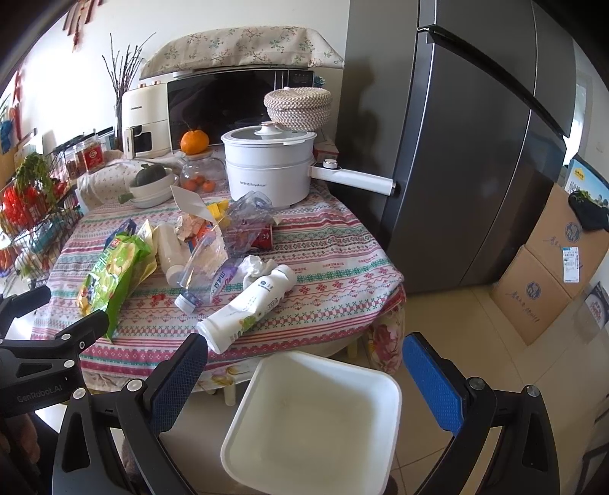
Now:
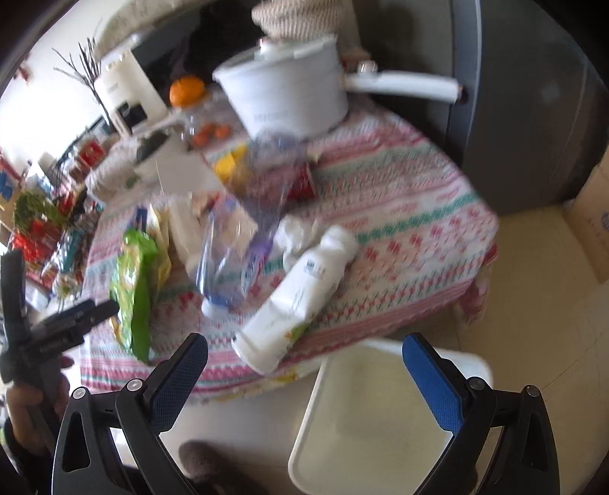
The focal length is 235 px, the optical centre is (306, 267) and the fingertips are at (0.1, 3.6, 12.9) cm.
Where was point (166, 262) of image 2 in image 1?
[152, 263]
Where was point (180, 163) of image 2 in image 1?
[185, 192]
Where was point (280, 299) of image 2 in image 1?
[238, 302]
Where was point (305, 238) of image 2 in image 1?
[261, 269]
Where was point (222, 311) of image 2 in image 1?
[191, 308]
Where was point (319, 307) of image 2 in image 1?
[264, 311]
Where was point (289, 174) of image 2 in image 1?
[258, 227]
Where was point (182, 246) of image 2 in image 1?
[166, 257]
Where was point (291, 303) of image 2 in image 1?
[245, 304]
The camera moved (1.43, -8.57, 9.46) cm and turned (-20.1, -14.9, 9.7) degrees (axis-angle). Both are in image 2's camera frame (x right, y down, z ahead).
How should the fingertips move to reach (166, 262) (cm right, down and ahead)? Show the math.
Match in image 1: (152, 263)
Lens distortion: too large to triangulate
Depth ≈ 26.4 cm
Right of the camera ≈ -18.1 cm
Down from the camera ≈ -0.7 cm
From the fingertips = (right, down, depth) - fingertips = (-18.1, -0.7, 26.4) - (0.1, 3.6, 12.9) = (-18.2, -4.3, 13.5) cm
Would the fingertips close on that exact spot? no
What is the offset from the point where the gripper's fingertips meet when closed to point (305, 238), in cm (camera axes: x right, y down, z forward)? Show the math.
Match in image 1: (261, 269)
Lens distortion: small
Without the rotation = (261, 269) rotated by (20.1, 14.9, -9.7) degrees = (316, 187)
Parallax in y = 187 - 238 = -51 px
Pixels from centre = 187 - 267 = -80 px
Depth = (focal length · move down - pixels from centre · move ahead) / parallax = (235 · (-8.57) - (-80) · 9.46) / (-51) = (-2013.95 - (-756.8)) / (-51) = -1257.15 / (-51) = 24.7 cm
Right of the camera = (x - centre x) · depth / focal length = (305 - 306) · 24.7 / 235 = -0.1 cm
Down from the camera = (y - centre y) · depth / focal length = (238 - 267) · 24.7 / 235 = -3.0 cm
From the fingertips = (right, down, depth) - fingertips = (-0.1, -3.0, 24.7) - (0.1, 3.6, 12.9) = (-0.2, -6.6, 11.8) cm
Would the fingertips close on that exact spot? no
